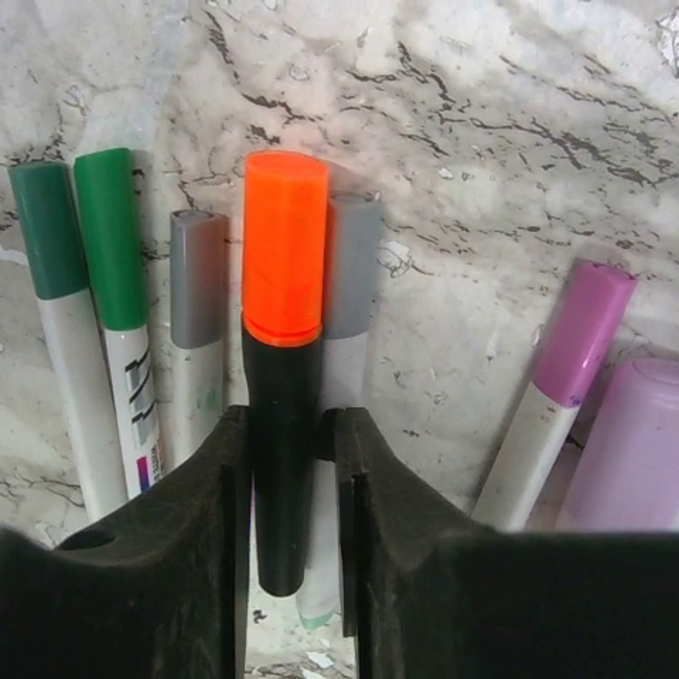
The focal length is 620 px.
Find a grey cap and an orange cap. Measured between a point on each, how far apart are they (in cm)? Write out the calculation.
Grey cap: at (197, 227), depth ≈ 13.6 cm
Orange cap: at (285, 176), depth ≈ 10.8 cm
Offset in the image plane ≈ 2.2 cm
Depth offset = 13.6 - 10.8 = 2.8 cm
Total distance = √(offset in the image plane² + depth offset²) = √(2.2² + 2.8²) = 3.6 cm
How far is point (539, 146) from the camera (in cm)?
12.5
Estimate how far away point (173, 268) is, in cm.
14.2
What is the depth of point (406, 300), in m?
0.143
